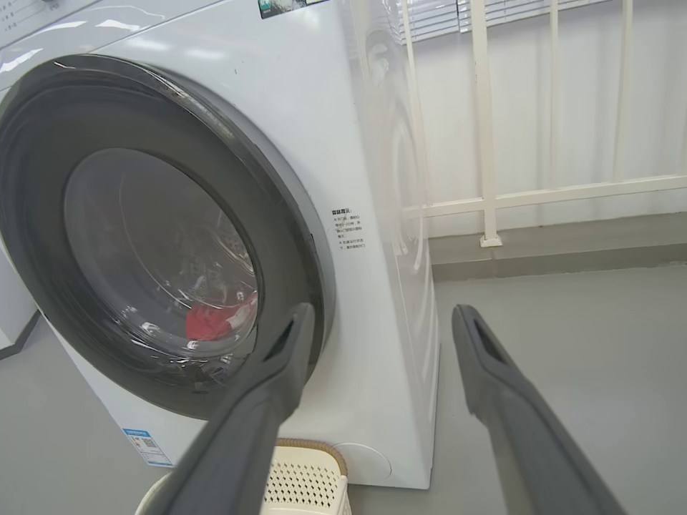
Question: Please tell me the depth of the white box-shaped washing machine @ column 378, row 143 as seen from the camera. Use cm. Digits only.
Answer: 38.5

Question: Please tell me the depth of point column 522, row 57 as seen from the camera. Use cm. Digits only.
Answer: 100.8

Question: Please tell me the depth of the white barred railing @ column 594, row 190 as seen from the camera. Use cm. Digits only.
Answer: 101.1

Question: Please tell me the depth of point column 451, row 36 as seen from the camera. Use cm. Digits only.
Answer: 101.4

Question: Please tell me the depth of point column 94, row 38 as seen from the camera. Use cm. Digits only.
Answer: 36.6

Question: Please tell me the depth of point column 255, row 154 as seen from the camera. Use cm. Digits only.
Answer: 33.6

